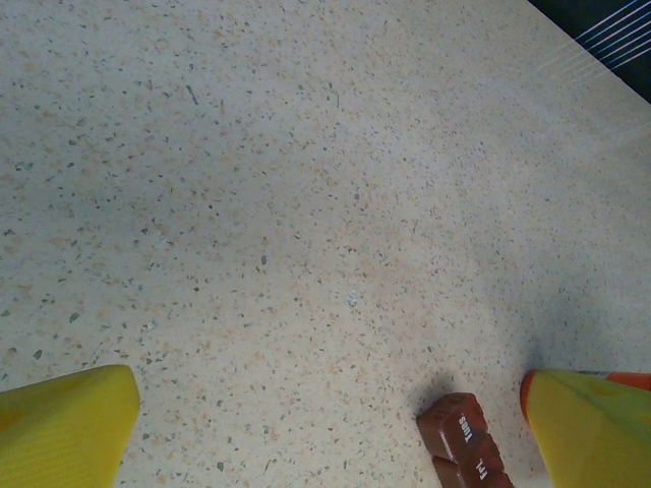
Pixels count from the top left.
Counting only the direction the gripper points, the containers located at column 463, row 440 is ahead of the jaw tips by 9.6 centimetres.
The containers located at column 463, row 440 lies to the gripper's right.
